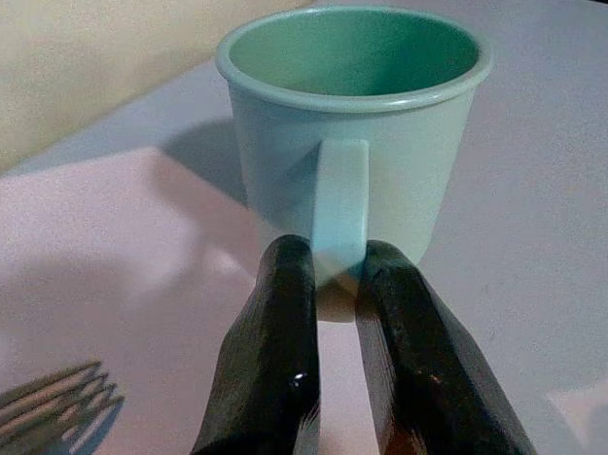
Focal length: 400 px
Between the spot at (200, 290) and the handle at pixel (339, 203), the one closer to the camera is the handle at pixel (339, 203).
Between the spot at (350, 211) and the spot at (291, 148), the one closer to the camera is the spot at (350, 211).
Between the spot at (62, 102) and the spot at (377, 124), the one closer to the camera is the spot at (377, 124).
